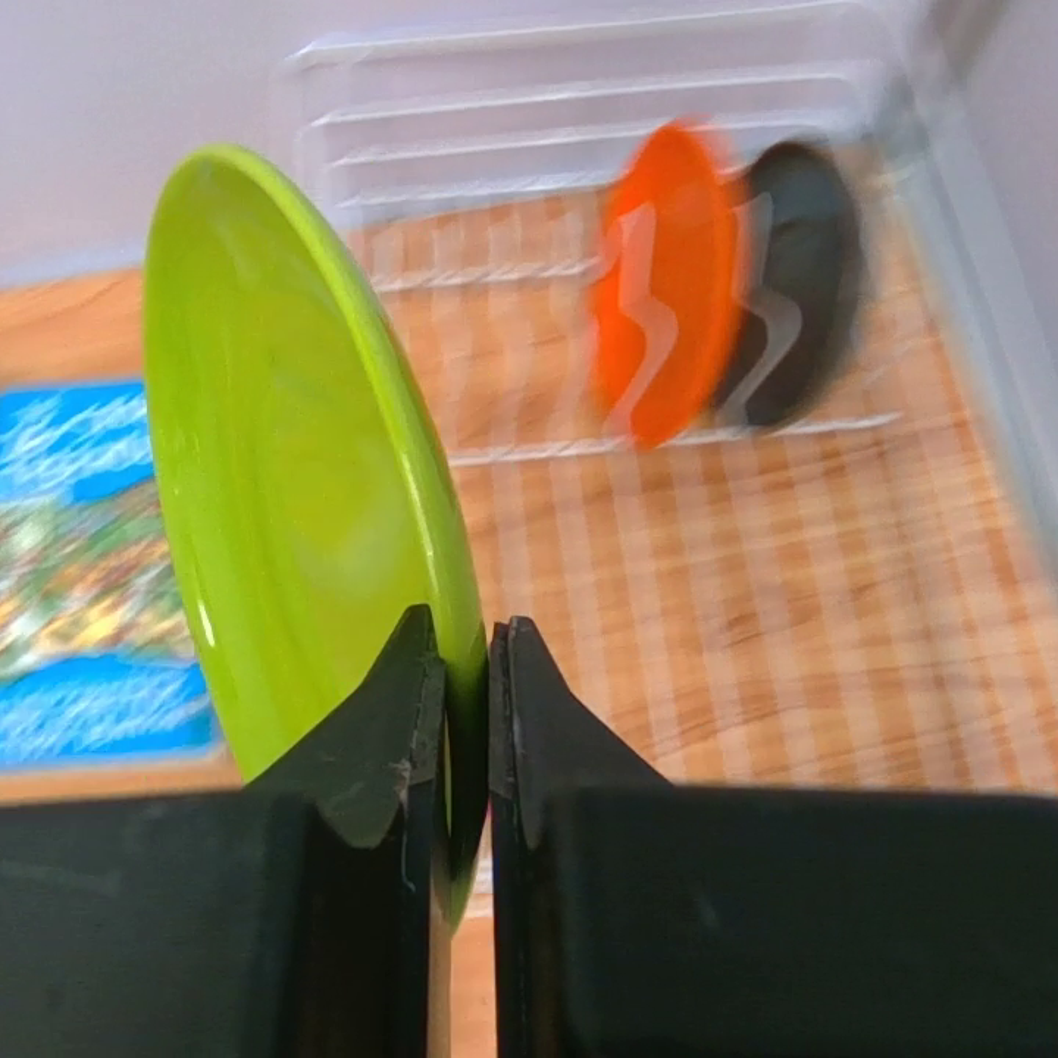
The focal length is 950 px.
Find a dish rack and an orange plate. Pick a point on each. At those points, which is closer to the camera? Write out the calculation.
Dish rack: at (785, 589), depth ≈ 47.9 cm
Orange plate: at (673, 200), depth ≈ 42.4 cm
Depths: 42.4 < 47.9
Closer to the camera: orange plate
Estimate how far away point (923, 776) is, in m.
0.446
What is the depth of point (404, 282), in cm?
54.5
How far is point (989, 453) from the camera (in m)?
0.506
